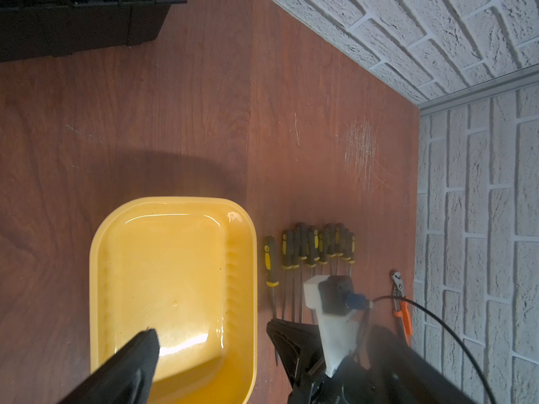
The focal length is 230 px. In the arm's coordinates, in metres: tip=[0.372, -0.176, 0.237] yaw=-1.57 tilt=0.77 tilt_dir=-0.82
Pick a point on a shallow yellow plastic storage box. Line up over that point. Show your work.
Shallow yellow plastic storage box: at (174, 248)
Where the gripper would land: (162, 255)
Gap right in the image ≈ 0.014 m
Gap up in the image ≈ 0.007 m
Image right, in the arm's axes = (cos(yaw), sin(yaw)) = (cos(-1.57), sin(-1.57)) = (0.001, -1.000)
Image up, in the arm's axes = (-sin(yaw), cos(yaw)) = (1.000, 0.001)
Move = gap right × image right + gap up × image up = 0.014 × (0.001, -1.000) + 0.007 × (1.000, 0.001) = (0.007, -0.014) m
Goal = tip + move = (0.372, -0.176) + (0.007, -0.014) = (0.379, -0.190) m
Length of the move = √(0.007² + (-0.014)²) = 0.016 m
Lined up to begin with (within 0.02 m)? 0.016 < 0.02, so yes
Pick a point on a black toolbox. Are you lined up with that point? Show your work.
Black toolbox: at (39, 30)
Where the gripper would land: (162, 255)
Gap right in the image ≈ -0.100 m
Gap up in the image ≈ 0.184 m
Image right, in the arm's axes = (cos(yaw), sin(yaw)) = (cos(-1.57), sin(-1.57)) = (0.001, -1.000)
Image up, in the arm's axes = (-sin(yaw), cos(yaw)) = (1.000, 0.001)
Move = gap right × image right + gap up × image up = -0.100 × (0.001, -1.000) + 0.184 × (1.000, 0.001) = (0.184, 0.100) m
Goal = tip + move = (0.372, -0.176) + (0.184, 0.100) = (0.556, -0.076) m
Length of the move = √(0.184² + 0.100²) = 0.209 m
Lined up (within 0.02 m)? 0.209 ≥ 0.02, so no
